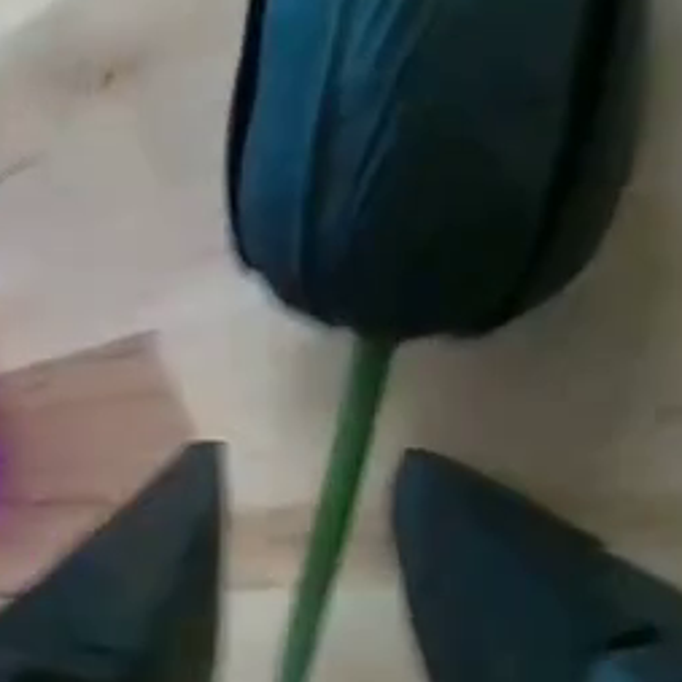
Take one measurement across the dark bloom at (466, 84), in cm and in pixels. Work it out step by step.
Real size ≈ 3.3 cm
Edge pixels: (240, 62), (637, 102)
Size in the image = √((637 - 240)² + (102 - 62)²) = 399 px
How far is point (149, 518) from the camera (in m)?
0.081
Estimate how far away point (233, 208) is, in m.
0.077
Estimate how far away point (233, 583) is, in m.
0.138
